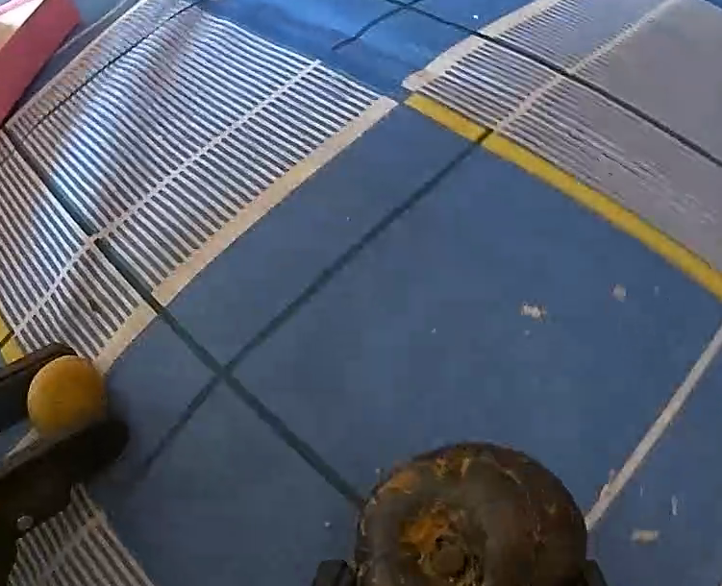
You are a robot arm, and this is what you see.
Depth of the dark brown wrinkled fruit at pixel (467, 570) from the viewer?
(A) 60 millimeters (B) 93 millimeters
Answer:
(B) 93 millimeters
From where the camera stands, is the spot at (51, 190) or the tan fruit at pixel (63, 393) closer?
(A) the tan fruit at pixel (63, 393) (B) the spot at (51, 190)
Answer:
(A) the tan fruit at pixel (63, 393)
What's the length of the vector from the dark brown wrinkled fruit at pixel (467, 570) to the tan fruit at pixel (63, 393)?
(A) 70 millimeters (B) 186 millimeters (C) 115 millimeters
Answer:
(C) 115 millimeters
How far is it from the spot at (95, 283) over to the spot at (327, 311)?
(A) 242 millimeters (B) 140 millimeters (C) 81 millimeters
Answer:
(C) 81 millimeters
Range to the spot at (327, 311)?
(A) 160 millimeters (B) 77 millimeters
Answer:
(A) 160 millimeters
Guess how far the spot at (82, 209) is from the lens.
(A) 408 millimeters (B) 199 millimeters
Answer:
(B) 199 millimeters
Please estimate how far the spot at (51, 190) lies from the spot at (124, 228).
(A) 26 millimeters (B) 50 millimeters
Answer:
(B) 50 millimeters
